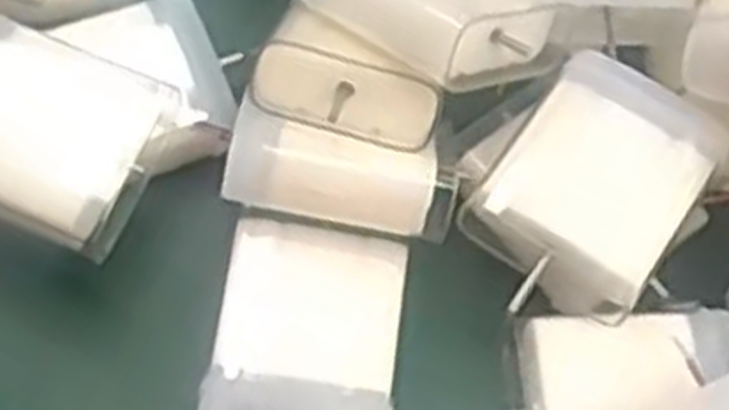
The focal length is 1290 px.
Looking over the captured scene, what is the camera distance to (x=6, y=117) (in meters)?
0.278

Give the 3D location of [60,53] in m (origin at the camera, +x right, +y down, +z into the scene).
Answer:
(-0.068, -0.034, 0.283)

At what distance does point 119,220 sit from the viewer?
286 millimetres

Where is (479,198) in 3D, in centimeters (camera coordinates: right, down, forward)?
(2.6, -0.2, 29.4)

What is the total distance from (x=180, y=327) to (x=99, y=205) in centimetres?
4.2

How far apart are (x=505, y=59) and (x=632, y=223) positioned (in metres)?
0.050

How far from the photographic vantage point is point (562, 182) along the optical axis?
30.0 centimetres

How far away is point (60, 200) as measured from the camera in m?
0.271

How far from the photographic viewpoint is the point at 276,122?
0.285 m

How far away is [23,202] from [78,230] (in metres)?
0.014

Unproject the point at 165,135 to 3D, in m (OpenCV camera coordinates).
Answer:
(-0.045, -0.016, 0.285)

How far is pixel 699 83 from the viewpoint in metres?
0.299

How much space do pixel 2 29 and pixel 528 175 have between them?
124 mm

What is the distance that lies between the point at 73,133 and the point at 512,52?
0.100 meters

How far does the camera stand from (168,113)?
28.7 cm

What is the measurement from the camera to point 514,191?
0.296 meters

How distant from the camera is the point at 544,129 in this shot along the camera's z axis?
0.979ft
